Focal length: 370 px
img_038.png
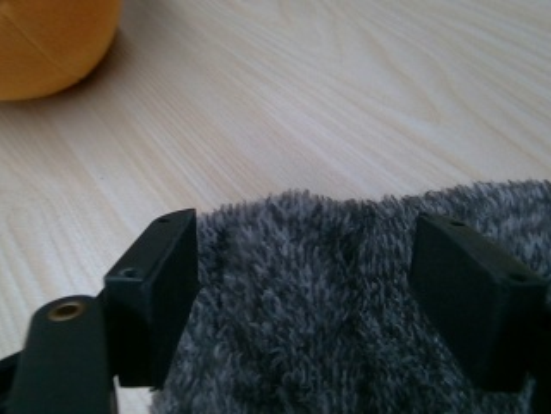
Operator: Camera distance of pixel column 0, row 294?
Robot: around 14.3 cm
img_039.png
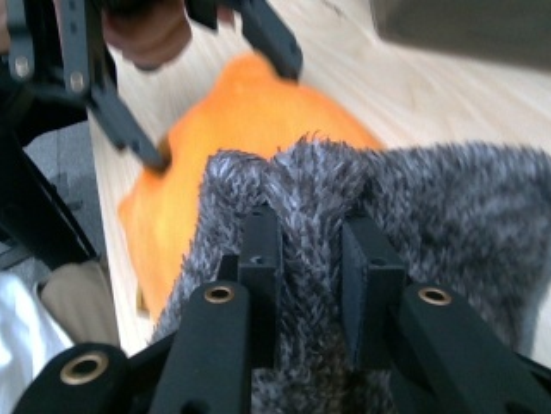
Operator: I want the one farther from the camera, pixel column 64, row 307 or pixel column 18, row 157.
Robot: pixel column 18, row 157
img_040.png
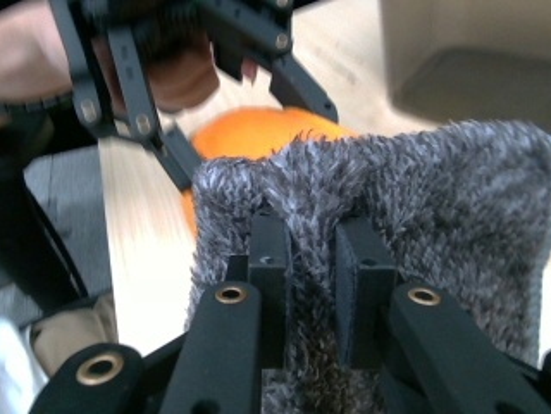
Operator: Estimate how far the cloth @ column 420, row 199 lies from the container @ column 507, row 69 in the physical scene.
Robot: around 31.8 cm
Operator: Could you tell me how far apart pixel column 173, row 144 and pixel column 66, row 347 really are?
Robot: around 27.1 cm
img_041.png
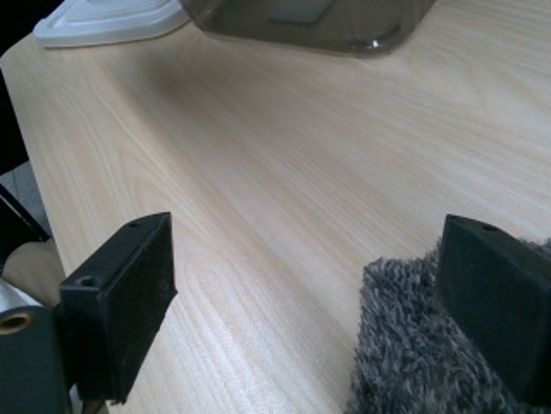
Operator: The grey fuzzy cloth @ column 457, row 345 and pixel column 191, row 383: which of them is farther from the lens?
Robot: pixel column 191, row 383
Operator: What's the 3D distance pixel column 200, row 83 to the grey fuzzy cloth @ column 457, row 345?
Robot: around 24.5 cm
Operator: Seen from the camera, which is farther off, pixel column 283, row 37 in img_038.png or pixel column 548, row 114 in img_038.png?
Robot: pixel column 283, row 37 in img_038.png
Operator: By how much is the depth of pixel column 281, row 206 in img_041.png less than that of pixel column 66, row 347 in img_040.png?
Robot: 12.3 cm
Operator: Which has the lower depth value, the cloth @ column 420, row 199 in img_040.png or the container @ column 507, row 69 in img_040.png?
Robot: the cloth
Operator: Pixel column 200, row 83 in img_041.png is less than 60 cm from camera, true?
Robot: yes
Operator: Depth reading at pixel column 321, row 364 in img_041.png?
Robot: around 15.1 cm
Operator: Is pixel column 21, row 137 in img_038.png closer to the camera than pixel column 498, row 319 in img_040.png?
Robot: no
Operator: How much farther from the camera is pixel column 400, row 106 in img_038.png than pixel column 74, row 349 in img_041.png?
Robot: 10.4 cm
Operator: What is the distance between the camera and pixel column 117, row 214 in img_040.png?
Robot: around 30.8 cm
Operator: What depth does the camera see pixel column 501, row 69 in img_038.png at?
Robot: around 17.5 cm
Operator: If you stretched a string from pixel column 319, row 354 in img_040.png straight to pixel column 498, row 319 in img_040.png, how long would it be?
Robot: around 5.2 cm
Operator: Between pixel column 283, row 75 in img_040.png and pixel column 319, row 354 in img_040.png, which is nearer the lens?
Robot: pixel column 319, row 354 in img_040.png
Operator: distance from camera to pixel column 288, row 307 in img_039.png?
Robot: around 8.7 cm
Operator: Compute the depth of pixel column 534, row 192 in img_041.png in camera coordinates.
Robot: around 16.0 cm
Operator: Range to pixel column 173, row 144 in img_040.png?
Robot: around 14.7 cm
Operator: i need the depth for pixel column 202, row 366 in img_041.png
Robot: around 16.6 cm
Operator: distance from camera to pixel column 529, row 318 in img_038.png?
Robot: around 6.5 cm
